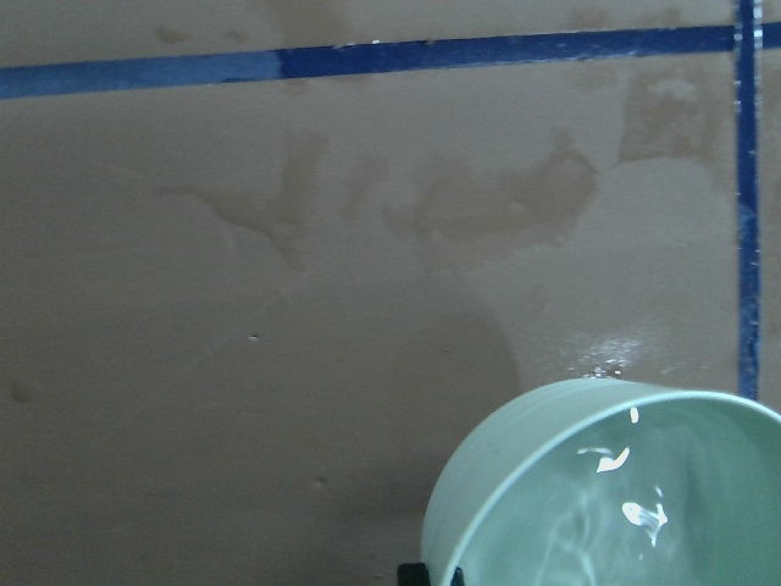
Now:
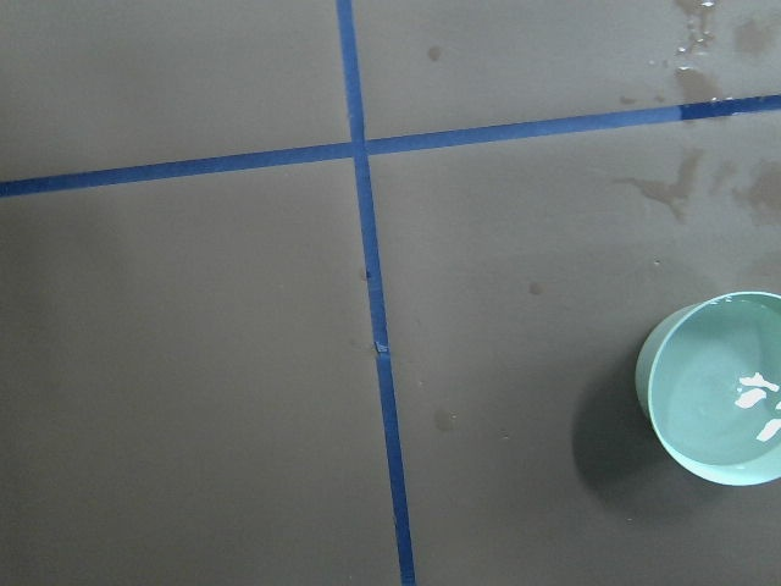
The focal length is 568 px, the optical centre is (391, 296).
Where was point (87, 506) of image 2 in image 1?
out of view
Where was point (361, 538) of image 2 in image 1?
out of view
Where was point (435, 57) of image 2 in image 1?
out of view
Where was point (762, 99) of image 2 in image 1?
[429, 44]
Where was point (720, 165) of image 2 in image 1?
[359, 164]
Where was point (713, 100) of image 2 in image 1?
[339, 44]
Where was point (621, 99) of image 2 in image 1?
[160, 33]
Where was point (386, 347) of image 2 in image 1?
out of view
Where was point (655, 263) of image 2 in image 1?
[251, 338]
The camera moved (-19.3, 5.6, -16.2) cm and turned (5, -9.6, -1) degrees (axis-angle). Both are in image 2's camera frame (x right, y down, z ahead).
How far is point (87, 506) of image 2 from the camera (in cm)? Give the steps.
In image 1: out of view, so can't triangulate
Depth by eye ≈ 38.2 cm
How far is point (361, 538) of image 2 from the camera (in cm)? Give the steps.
In image 1: out of view, so can't triangulate
Depth by eye ≈ 38.7 cm
